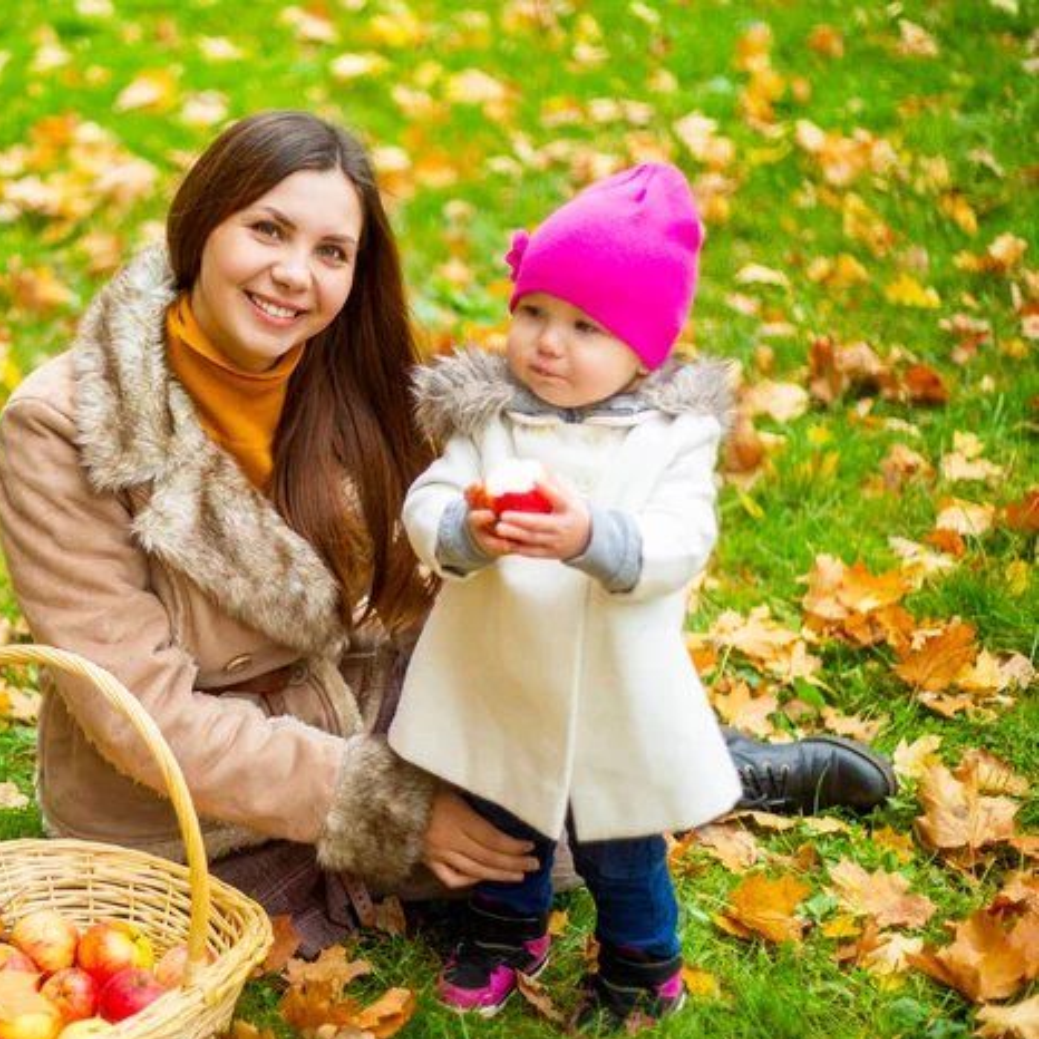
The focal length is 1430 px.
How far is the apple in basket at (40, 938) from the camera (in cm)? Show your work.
Opposite edges: (10, 937), (78, 937)
Physical span ≈ 10.8 cm
Apparent span = 78 - 10 = 68 px
Distance = focal length · physical span / apparent span = 1430 · 10.8 / 68 = 227.1 cm
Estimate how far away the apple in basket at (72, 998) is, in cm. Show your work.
Opposite edges: (56, 973), (92, 1017)
Physical span ≈ 8.6 cm
Apparent span = √((92 - 56)² + (1017 - 973)²) = 57 px
Distance = focal length · physical span / apparent span = 1430 · 8.6 / 57 = 215.8 cm
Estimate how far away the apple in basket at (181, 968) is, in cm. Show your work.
Opposite edges: (161, 982), (209, 946)
Physical span ≈ 9.5 cm
Apparent span = √((209 - 161)² + (982 - 946)²) = 60 px
Distance = focal length · physical span / apparent span = 1430 · 9.5 / 60 = 226.4 cm
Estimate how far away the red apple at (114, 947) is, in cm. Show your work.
Opposite edges: (76, 955), (154, 955)
Physical span ≈ 12.2 cm
Apparent span = 154 - 76 = 78 px
Distance = focal length · physical span / apparent span = 1430 · 12.2 / 78 = 223.7 cm
